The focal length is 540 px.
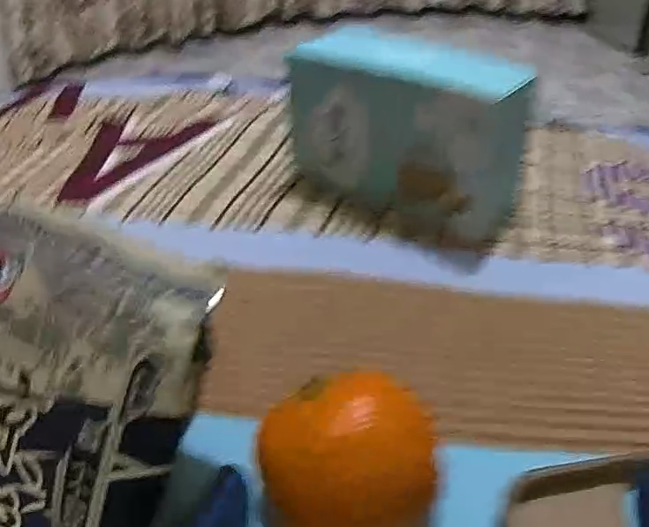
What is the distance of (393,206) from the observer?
0.244 metres

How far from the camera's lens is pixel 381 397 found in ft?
0.408

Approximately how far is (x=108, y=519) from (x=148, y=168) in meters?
0.228

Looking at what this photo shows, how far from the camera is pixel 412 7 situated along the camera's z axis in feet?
7.760

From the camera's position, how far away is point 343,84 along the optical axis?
9.01 inches

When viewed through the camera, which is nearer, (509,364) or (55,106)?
(509,364)

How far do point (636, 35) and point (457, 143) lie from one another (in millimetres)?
2622

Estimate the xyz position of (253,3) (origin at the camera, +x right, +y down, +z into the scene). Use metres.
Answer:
(-0.343, -1.100, 2.124)

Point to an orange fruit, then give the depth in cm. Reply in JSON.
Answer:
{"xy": [349, 464], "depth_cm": 11.5}

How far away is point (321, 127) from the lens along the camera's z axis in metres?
0.248

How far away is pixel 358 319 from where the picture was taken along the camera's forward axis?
19.7cm

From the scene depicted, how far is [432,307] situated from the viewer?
200 mm

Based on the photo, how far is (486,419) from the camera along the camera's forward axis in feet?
0.522

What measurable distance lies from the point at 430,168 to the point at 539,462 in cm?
12.7

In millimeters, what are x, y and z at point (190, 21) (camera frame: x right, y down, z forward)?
(-597, -1001, 2075)

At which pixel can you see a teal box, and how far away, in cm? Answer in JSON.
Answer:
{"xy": [411, 139], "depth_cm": 22.0}

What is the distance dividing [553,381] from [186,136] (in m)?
0.252

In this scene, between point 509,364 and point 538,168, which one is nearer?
point 509,364

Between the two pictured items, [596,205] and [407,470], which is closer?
[407,470]
